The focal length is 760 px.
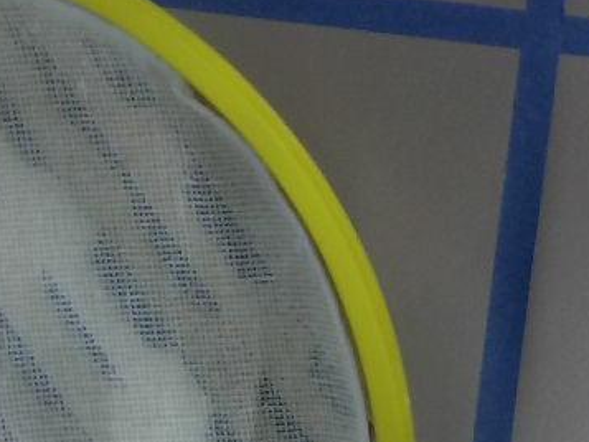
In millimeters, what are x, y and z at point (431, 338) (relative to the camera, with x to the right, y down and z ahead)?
(35, 31, 196)

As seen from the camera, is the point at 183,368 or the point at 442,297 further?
the point at 442,297

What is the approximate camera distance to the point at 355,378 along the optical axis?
0.542 ft

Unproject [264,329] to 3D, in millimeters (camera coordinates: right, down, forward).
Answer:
(-7, 24, 170)

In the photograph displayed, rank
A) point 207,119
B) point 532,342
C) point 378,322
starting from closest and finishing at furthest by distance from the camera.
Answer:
point 378,322, point 207,119, point 532,342

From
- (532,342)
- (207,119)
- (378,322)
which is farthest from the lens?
(532,342)

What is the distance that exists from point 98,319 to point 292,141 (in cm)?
6.8

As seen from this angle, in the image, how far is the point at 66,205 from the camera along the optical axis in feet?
0.57

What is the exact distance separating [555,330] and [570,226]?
0.089ft

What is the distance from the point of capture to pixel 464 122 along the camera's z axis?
195 mm

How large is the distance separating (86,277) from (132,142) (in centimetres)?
3.3

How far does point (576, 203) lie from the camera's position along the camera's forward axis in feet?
0.64

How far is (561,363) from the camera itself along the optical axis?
0.639 ft

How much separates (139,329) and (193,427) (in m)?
0.03

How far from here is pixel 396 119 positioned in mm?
196

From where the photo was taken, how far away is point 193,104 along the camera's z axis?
6.56 inches

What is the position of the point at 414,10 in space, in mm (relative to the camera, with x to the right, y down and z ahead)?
(31, -53, 196)

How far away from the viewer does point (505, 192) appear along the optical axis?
19.5cm

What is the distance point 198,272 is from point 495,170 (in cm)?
8.1

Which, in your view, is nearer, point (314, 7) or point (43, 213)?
point (43, 213)

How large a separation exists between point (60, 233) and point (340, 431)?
7.8 centimetres

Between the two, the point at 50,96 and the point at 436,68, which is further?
the point at 436,68

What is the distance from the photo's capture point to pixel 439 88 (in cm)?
19.6
